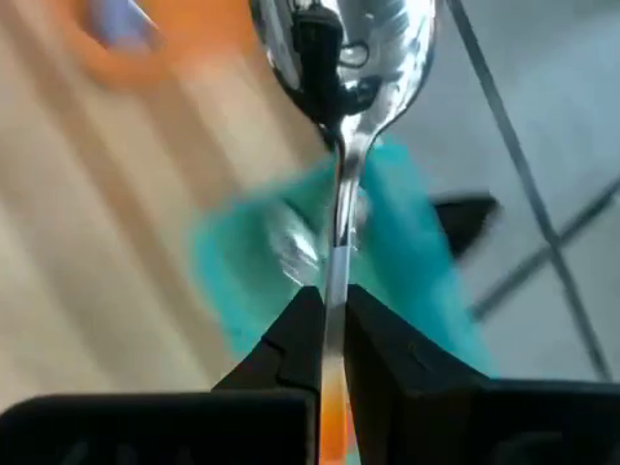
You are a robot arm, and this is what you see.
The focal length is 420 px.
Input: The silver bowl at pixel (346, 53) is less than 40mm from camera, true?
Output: no
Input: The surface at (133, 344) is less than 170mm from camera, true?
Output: no
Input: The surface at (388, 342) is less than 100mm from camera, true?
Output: yes
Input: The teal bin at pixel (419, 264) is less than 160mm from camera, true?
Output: no
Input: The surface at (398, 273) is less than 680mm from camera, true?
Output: yes
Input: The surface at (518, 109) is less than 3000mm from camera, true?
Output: yes
